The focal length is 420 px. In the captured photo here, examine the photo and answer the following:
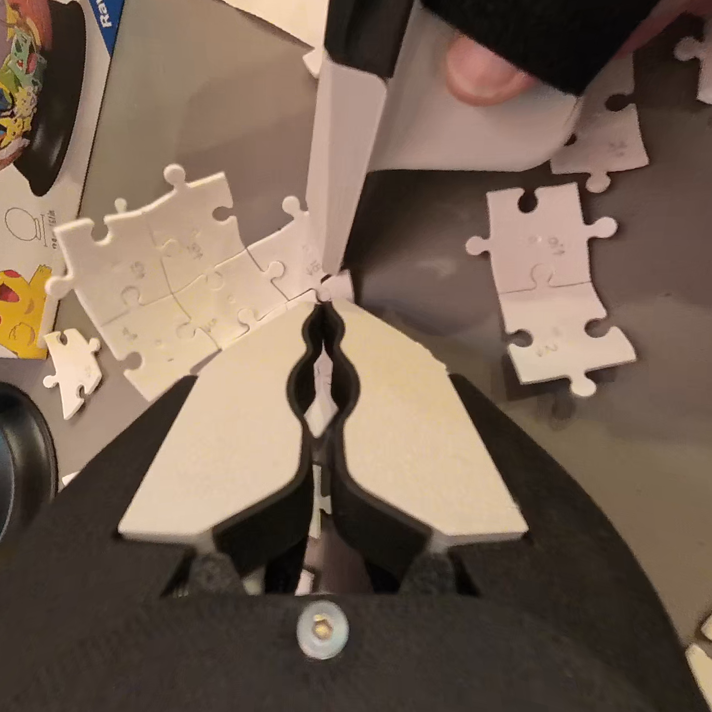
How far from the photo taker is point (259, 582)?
0.474ft

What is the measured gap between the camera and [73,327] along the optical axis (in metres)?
0.181

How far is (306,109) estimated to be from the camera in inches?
6.01

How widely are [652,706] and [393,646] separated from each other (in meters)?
0.029

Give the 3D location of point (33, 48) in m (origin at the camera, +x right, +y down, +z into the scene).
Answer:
(-0.127, -0.122, 0.150)

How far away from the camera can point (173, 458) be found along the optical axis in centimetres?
7.4

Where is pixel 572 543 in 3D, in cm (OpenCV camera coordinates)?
(3.1, 2.7, 6.6)

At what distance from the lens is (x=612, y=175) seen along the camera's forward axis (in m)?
0.124

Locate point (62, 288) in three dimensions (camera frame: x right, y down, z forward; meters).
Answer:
(-0.081, -0.019, 0.108)

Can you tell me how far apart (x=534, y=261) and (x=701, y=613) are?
0.099 meters

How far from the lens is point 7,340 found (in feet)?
0.541

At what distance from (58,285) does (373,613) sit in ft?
0.367

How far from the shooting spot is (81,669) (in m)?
0.045

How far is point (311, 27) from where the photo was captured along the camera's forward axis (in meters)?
0.153

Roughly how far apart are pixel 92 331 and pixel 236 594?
16.7 cm

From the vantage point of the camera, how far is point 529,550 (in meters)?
0.065

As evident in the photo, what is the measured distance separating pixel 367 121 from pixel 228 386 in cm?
6.7
